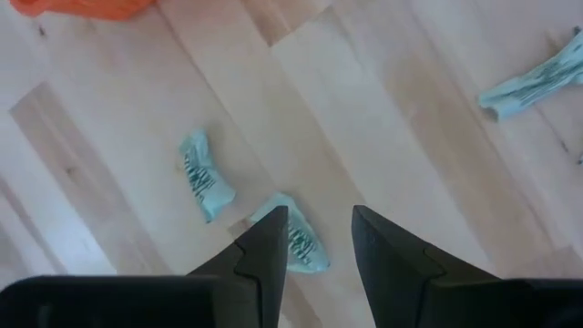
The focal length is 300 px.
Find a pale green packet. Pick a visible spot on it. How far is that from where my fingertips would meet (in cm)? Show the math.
Where the fingertips would meet: at (320, 216), depth ≈ 10.9 cm
Pale green packet: at (213, 191), depth ≈ 19.2 cm
Ahead = object depth − fingertip depth = 19.2 − 10.9 = 8.3 cm
Right of the fingertips ≈ -6.1 cm
Down from the fingertips ≈ -0.2 cm
Distance = √(ahead² + right² + down²) = √(8.3² + (-6.1)² + (-0.2)²) = 10.3 cm
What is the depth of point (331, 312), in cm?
19.7
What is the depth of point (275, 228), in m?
0.083
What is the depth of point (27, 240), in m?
0.218
